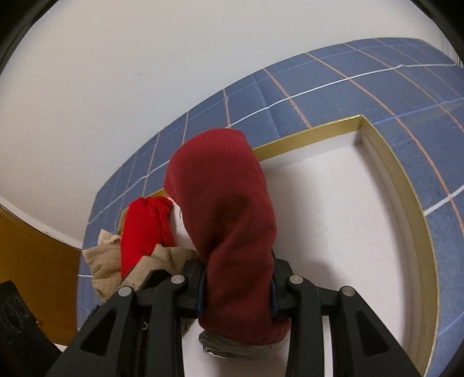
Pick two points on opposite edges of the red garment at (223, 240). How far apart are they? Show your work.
Physical size ≈ 4.2 cm
Edges: (196, 248), (275, 227)
Size in pixels = √((275 − 196)² + (248 − 227)²) = 82 px
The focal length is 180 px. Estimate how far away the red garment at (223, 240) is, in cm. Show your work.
Distance from the camera = focal length × physical size / size in pixels = 180 × 4.2 / 82 = 9.2 cm
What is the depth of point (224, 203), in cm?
8.4
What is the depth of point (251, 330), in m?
0.077
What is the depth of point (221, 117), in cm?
33.4
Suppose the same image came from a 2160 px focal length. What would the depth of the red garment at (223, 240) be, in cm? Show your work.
Distance from the camera = focal length × physical size / size in pixels = 2160 × 4.2 / 82 = 110.6 cm
